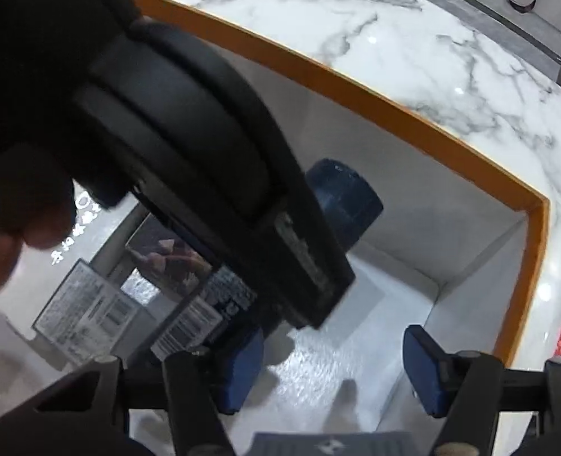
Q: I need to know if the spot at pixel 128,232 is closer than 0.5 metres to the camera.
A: Yep
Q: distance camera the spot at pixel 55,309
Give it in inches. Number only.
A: 7.0
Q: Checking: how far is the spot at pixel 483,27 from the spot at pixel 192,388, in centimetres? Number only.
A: 134.7
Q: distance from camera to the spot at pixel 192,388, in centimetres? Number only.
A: 8.1
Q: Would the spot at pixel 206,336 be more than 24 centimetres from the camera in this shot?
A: Nope
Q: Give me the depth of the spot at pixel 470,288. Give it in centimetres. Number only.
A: 19.7
